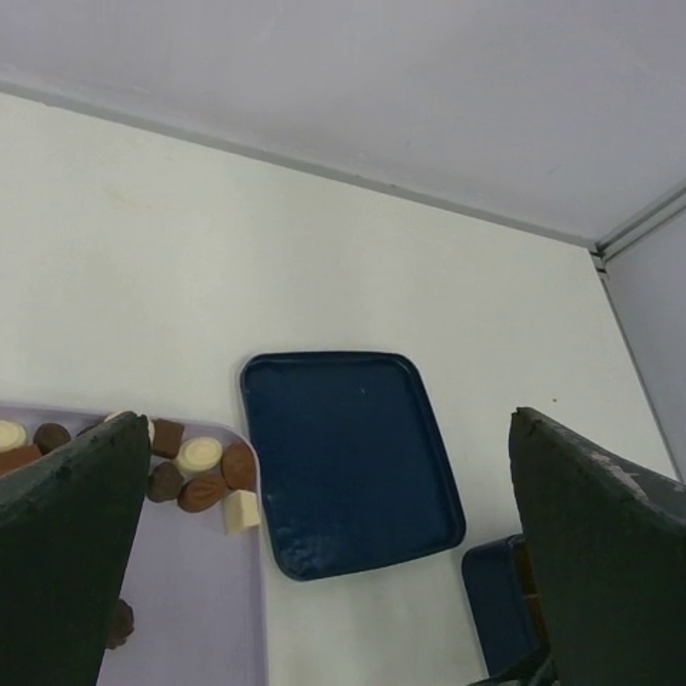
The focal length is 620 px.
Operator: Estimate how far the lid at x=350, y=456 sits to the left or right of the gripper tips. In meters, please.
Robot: right 0.016 meters
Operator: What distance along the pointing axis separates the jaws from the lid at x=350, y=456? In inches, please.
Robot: 7.1 inches
